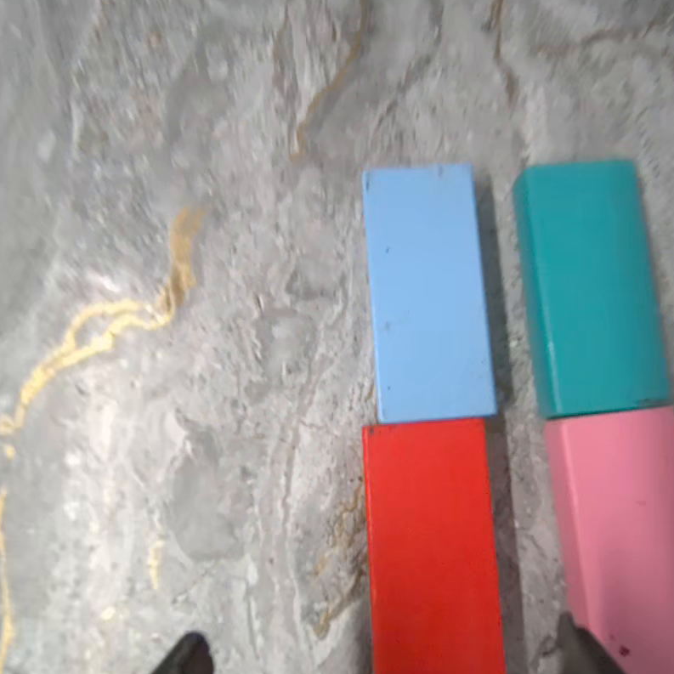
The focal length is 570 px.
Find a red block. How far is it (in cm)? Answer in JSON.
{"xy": [434, 575], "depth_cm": 12.9}
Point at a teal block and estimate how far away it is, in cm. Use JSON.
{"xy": [581, 225], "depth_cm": 14.2}
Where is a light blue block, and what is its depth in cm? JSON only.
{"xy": [428, 310], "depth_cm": 13.8}
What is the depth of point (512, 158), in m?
0.160
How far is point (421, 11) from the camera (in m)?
0.166
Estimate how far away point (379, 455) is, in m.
0.133
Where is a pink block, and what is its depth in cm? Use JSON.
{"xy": [632, 561], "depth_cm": 13.1}
